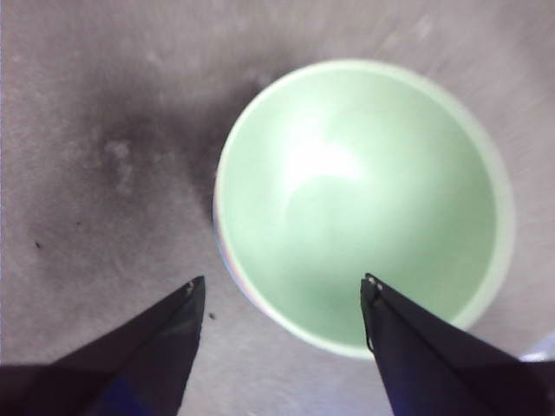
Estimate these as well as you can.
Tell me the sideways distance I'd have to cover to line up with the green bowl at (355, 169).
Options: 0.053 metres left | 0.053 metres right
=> 0.053 metres right
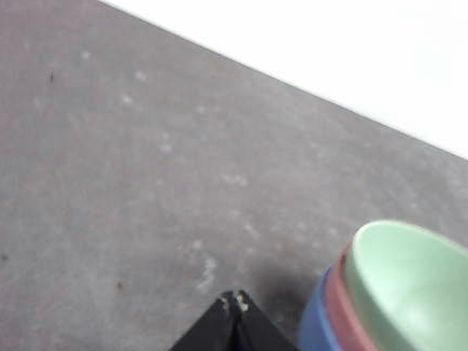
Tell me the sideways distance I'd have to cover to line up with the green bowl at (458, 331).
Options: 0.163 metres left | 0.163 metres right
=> 0.163 metres right
